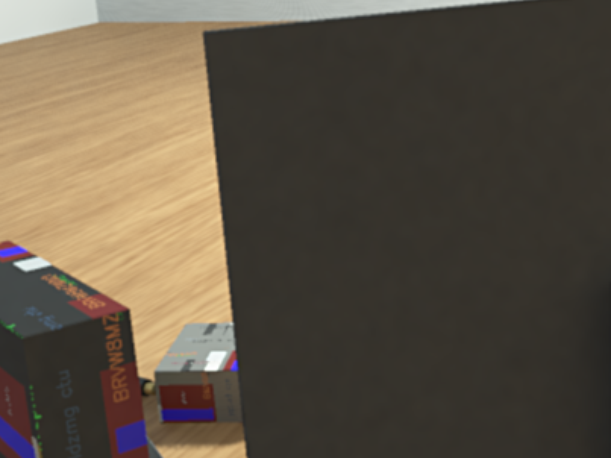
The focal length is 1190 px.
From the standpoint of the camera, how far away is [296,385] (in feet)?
2.209

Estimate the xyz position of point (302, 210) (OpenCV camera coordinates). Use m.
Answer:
(-0.001, -0.010, 0.648)

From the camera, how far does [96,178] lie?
233.4 centimetres

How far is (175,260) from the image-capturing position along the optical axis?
178.1 cm

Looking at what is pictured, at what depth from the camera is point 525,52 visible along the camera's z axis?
66.5 centimetres

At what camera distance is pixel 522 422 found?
2.381 feet

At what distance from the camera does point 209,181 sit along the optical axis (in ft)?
7.354

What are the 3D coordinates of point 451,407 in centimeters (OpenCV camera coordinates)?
(8.7, 10.6, 70.8)

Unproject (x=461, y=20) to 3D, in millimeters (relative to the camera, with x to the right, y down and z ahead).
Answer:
(85, -114, 649)

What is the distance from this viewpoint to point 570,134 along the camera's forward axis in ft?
2.252

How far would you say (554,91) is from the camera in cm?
67.6

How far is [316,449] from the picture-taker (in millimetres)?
687
